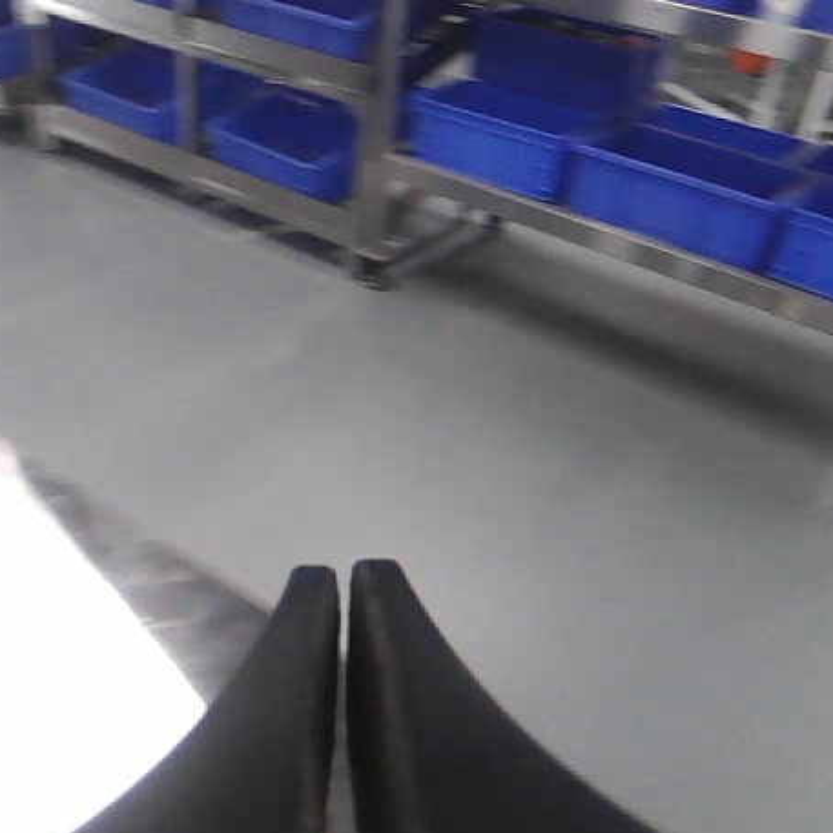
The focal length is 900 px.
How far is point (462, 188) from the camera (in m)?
2.33
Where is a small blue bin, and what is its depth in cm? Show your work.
Location: (697, 195)
Edges: (573, 154), (780, 223)
Span in pixels = √((780 - 573)² + (223 - 154)²) = 218 px
Actual span ≈ 48.9 cm
Depth = focal length · actual span / span in pixels = 900 · 48.9 / 218 = 201.9 cm
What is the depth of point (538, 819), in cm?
6.4
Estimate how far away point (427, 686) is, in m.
0.09
